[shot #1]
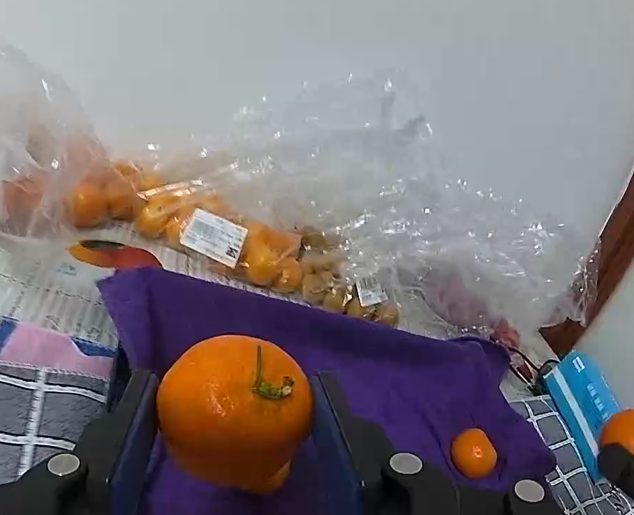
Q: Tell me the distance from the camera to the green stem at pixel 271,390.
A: Looks like 4.0 inches.
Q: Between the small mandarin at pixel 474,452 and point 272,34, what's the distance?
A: Estimated: 16.5 inches.
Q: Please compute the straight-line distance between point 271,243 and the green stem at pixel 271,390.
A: Somewhere around 12.0 inches.
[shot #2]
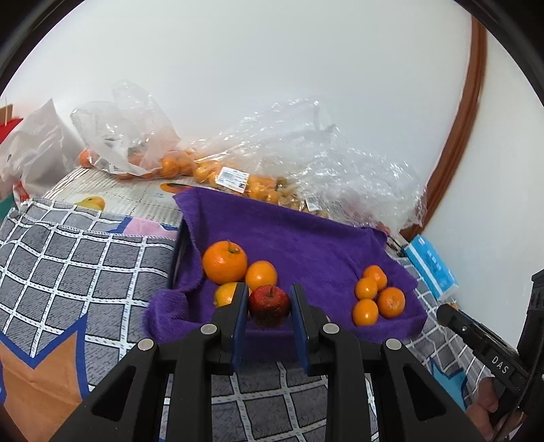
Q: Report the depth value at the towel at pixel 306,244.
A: Around 12.6 inches.
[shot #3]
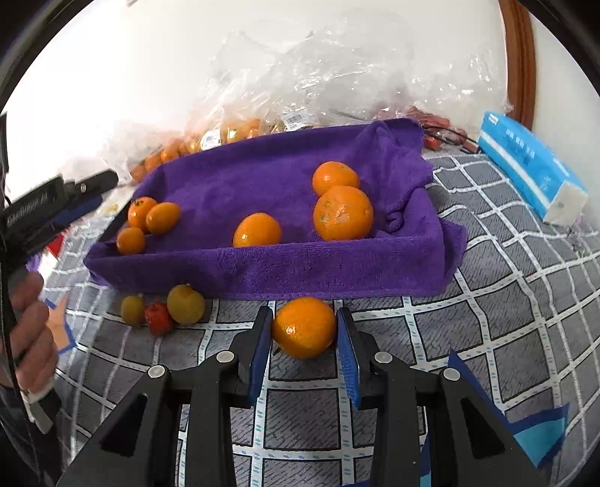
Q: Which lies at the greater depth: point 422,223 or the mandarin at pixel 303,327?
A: Point 422,223.
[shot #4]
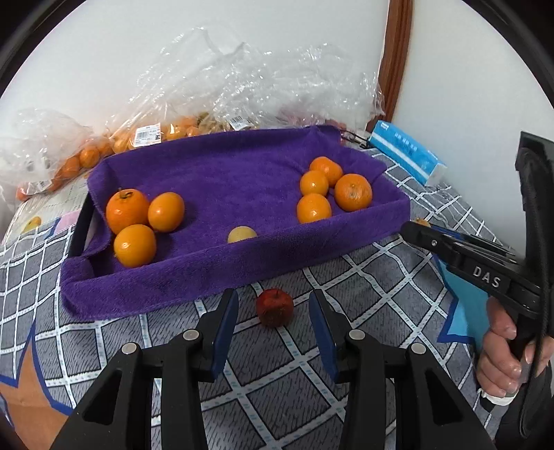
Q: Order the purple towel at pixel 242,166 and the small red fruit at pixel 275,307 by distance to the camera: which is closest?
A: The small red fruit is closer to the camera.
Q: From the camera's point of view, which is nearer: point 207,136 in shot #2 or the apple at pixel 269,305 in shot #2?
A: It looks like the apple at pixel 269,305 in shot #2 is nearer.
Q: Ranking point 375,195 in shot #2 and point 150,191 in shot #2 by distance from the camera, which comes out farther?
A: Point 375,195 in shot #2 is farther.
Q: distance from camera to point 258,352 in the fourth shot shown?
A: 4.6 inches.
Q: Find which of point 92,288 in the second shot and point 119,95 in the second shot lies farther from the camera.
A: Point 119,95 in the second shot.
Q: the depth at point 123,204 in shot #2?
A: 9.4 inches, roughly.
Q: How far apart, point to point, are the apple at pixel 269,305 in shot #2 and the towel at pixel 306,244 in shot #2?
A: Straight line: 8.9 inches.
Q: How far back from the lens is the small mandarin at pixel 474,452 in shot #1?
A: About 11.3 inches from the camera.
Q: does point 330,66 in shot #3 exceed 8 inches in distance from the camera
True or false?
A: true
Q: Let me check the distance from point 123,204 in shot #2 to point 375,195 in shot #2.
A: It comes to 17.4 inches.
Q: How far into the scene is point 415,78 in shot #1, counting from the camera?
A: The depth is 17.8 inches.
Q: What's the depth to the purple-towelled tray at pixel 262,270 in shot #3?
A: 5.3 inches, roughly.
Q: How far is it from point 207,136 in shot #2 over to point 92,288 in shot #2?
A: Around 14.6 inches, point to point.
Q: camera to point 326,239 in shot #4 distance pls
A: 6.3 inches from the camera.
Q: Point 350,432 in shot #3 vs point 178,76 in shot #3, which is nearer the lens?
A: Point 350,432 in shot #3 is closest.
